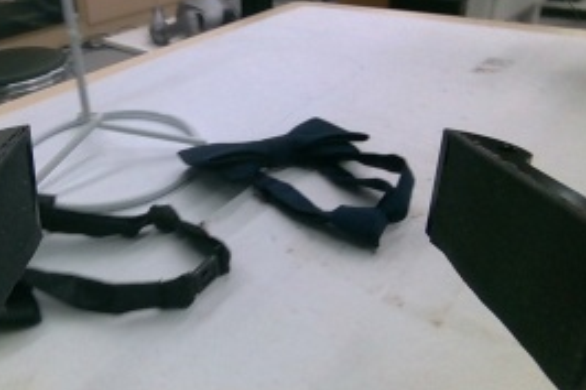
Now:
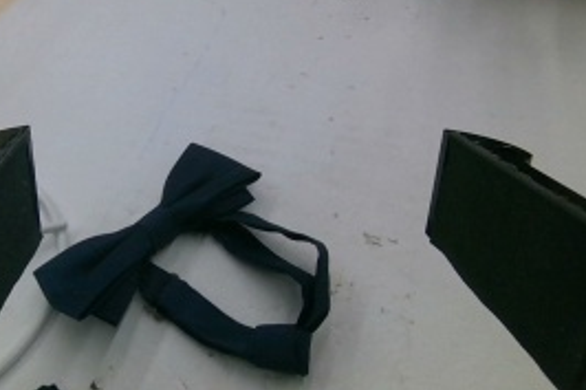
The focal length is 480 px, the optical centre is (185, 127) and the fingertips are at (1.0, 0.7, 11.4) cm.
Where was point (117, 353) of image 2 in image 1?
[227, 211]
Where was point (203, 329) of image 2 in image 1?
[297, 203]
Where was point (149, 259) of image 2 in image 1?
[264, 171]
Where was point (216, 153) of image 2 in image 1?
[333, 124]
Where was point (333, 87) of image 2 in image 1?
[448, 116]
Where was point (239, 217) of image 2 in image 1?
[343, 156]
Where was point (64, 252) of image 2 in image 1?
[202, 146]
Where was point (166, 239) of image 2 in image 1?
[282, 160]
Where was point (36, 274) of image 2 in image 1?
[180, 151]
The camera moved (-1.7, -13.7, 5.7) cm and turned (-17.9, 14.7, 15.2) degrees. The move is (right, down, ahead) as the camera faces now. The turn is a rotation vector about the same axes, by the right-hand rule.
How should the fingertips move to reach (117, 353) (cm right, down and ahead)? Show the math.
Same point in image 1: (227, 211)
Lens distortion: small
Without the rotation = (227, 211) rotated by (17.9, -14.7, -15.2) degrees = (104, 63)
Shift in y = 63 - 353 = -290 px
Pixels from centre = 63 - 127 = -64 px
Depth = (focal length * move down - pixels from centre * move ahead) / shift = (480 * (-13.7) - (-64) * 5.7) / (-290) = (-6576 - (-364.8)) / (-290) = -6211.2 / (-290) = 21.4 cm
Right of the camera = (x - centre x) * depth / focal length = (117 - 185) * 21.4 / 480 = -3.0 cm
Down from the camera = (y - centre y) * depth / focal length = (353 - 127) * 21.4 / 480 = 10.1 cm
From the fingertips = (right, down, depth) - fingertips = (-3.0, 10.1, 21.4) - (1.0, 0.7, 11.4) = (-4.0, 9.4, 10.0) cm
Would closing now pinch that exact spot? no
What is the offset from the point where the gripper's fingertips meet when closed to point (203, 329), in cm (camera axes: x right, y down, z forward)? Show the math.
Same point in image 1: (297, 203)
Lens distortion: small
Without the rotation = (297, 203) rotated by (17.9, -14.7, -15.2) degrees = (168, 37)
Shift in y = 37 - 329 = -292 px
Pixels from centre = 37 - 127 = -90 px
Depth = (focal length * move down - pixels from centre * move ahead) / shift = (480 * (-13.7) - (-90) * 5.7) / (-292) = (-6576 - (-513)) / (-292) = -6063 / (-292) = 20.8 cm
Right of the camera = (x - centre x) * depth / focal length = (203 - 185) * 20.8 / 480 = 0.8 cm
Down from the camera = (y - centre y) * depth / focal length = (329 - 127) * 20.8 / 480 = 8.8 cm
From the fingertips = (right, down, depth) - fingertips = (0.8, 8.8, 20.8) - (1.0, 0.7, 11.4) = (-0.2, 8.1, 9.4) cm
Would closing now pinch that exact spot? no
